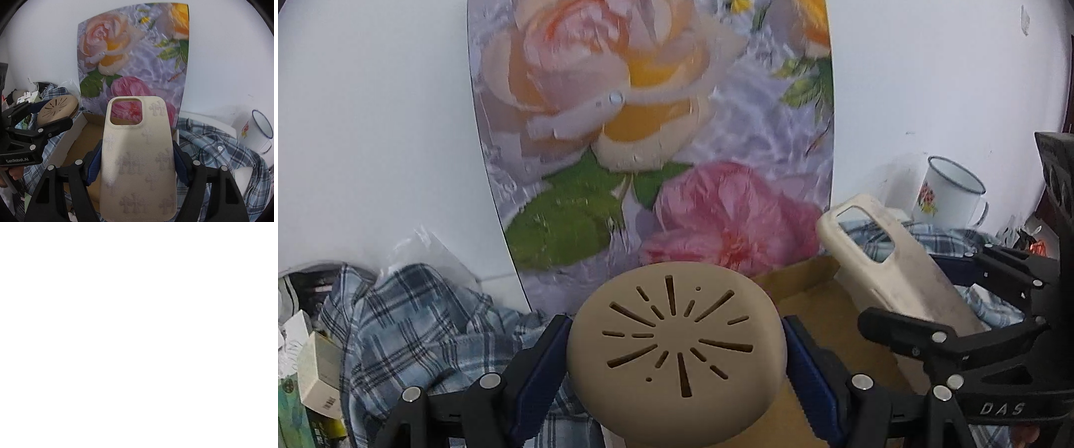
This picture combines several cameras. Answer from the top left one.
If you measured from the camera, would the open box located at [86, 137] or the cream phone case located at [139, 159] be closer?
It's the cream phone case.

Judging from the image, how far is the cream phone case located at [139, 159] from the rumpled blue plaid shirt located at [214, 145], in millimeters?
My estimate is 178mm.

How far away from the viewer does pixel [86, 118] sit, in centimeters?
The depth is 26.3cm.

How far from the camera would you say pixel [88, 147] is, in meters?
The depth is 0.222m.

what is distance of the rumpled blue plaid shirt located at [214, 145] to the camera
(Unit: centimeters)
Looks like 16.7cm.

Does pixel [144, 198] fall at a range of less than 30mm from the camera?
No.

